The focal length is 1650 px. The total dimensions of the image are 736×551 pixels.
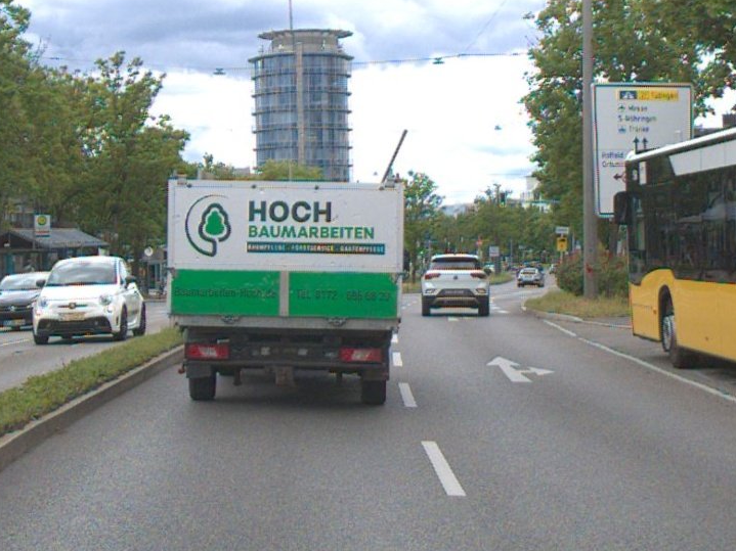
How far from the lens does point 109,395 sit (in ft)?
51.9

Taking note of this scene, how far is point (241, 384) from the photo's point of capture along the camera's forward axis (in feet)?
53.1

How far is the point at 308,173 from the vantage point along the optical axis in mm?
14689

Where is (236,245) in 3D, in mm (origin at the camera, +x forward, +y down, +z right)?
(14750, -254, -1177)

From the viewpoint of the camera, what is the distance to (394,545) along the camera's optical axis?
28.8 ft

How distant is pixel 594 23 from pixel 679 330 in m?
24.1

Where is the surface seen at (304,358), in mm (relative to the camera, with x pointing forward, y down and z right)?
(15217, 723, -591)

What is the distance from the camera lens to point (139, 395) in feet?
55.9

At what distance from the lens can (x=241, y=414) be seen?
15.4 metres

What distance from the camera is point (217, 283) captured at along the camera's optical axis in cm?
1474

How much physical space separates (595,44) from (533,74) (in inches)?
117

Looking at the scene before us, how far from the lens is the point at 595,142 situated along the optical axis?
127 feet

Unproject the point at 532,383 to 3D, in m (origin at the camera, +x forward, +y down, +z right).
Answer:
(19.46, 1.21, 1.91)

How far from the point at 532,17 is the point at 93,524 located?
129 feet

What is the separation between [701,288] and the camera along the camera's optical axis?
20.8 m
